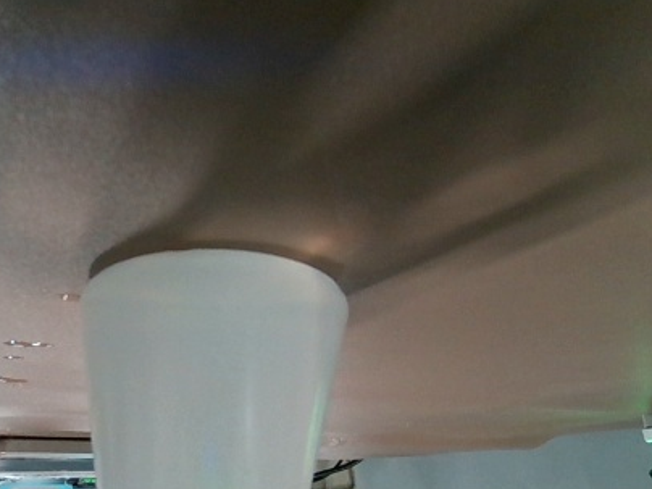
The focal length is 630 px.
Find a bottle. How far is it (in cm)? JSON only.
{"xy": [210, 462], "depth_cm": 13.0}
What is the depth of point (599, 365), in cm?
28.7
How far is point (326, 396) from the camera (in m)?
0.155
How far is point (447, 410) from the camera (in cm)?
46.3
